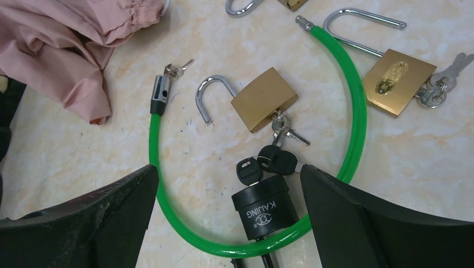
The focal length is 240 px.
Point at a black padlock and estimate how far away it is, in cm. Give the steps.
Location: (264, 206)
Endpoints: (241, 218), (289, 197)
Span in the image = √((289 - 241)² + (218 - 197)²) = 52 px
Real span ≈ 5.2 cm
Depth = focal length × real span / span in the image = 240 × 5.2 / 52 = 24.0 cm
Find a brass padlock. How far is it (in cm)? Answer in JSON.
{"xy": [400, 72], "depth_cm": 22.8}
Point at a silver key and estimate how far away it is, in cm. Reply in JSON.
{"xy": [463, 60], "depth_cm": 21.7}
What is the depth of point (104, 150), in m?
0.394
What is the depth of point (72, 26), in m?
0.378
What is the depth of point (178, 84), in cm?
36.5
